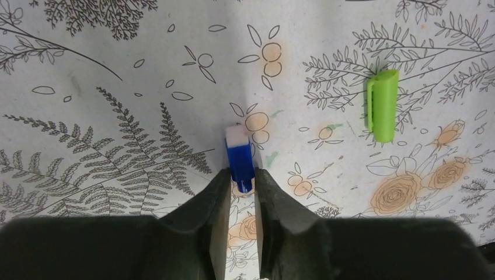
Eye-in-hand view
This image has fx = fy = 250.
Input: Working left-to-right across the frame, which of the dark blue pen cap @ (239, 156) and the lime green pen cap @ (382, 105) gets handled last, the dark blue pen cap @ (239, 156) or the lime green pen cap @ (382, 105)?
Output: The lime green pen cap
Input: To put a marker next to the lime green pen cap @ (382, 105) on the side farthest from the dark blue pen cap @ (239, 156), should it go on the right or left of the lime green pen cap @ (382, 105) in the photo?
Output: Right
